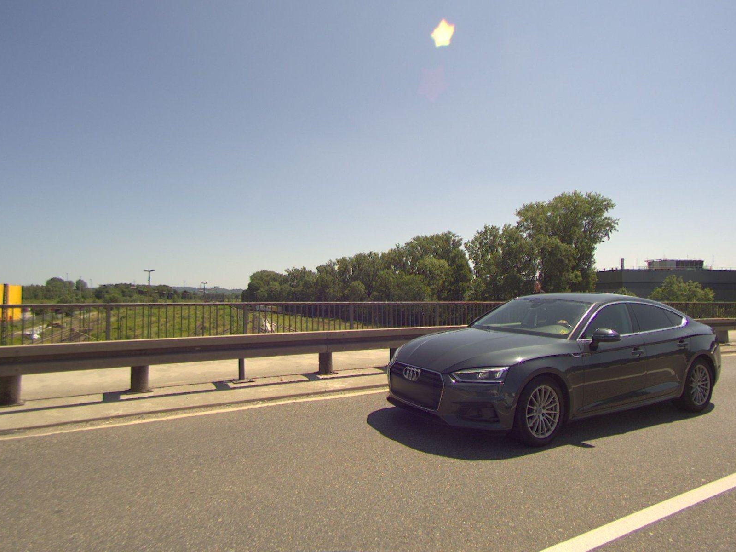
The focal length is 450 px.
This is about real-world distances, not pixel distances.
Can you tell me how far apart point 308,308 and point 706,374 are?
21.9 ft

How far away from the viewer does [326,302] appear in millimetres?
10193

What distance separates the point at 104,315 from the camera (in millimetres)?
7671

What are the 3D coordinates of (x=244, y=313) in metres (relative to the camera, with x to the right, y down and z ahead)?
(-2.53, 0.74, 9.06)

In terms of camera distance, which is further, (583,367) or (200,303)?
(200,303)

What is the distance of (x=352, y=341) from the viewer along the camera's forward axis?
22.8 feet

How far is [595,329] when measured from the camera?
5129 millimetres

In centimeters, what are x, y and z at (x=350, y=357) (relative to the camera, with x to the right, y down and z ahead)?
(-32, 139, 802)

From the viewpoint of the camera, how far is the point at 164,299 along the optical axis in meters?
8.19

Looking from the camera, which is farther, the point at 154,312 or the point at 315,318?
the point at 315,318

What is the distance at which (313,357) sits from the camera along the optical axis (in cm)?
830

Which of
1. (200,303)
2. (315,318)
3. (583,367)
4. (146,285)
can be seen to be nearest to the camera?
(583,367)

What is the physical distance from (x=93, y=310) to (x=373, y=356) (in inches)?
196

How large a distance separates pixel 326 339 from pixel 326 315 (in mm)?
3455

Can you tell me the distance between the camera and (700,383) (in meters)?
5.92

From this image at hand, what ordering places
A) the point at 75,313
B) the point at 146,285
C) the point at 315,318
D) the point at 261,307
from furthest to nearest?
the point at 146,285 > the point at 315,318 > the point at 261,307 > the point at 75,313

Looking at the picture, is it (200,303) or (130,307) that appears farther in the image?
(200,303)

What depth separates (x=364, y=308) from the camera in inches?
413

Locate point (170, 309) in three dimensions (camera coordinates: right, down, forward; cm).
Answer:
(-371, 60, 832)

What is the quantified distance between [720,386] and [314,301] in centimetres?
691

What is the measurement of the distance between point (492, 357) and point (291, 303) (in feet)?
19.2

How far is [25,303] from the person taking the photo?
23.1 ft

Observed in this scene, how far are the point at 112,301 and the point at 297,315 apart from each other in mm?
3533
